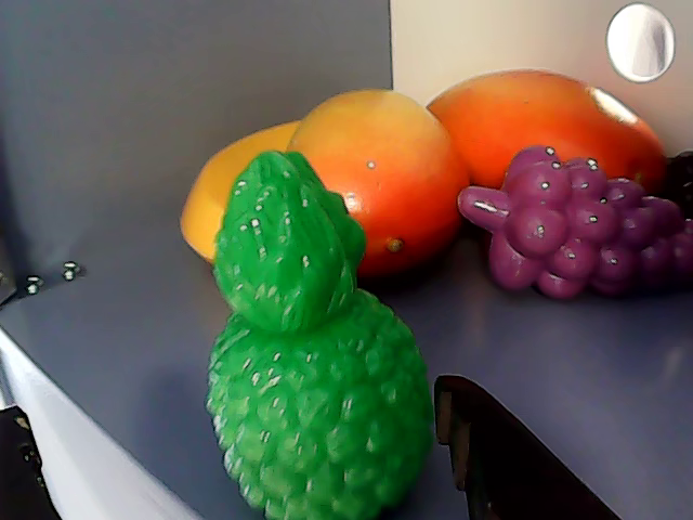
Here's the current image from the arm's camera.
[INFO] point-to-point distance pixel x=674, y=217–pixel x=557, y=280 (centimetres): 4.0
[INFO] camera-to-pixel x=560, y=228 distance (centimetres): 20.7
[INFO] estimated depth of pixel x=674, y=217 (centimetres): 21.1
[INFO] far object pixel x=51, y=260 vs pixel x=557, y=280: pixel x=51, y=260
[INFO] pixel x=636, y=168 depth (from camera) (centimetres): 23.5
[INFO] dist pixel x=51, y=260 to pixel x=663, y=235 (centimetres): 21.5
[INFO] lens-to-pixel x=663, y=235 distance (centimetres): 21.1
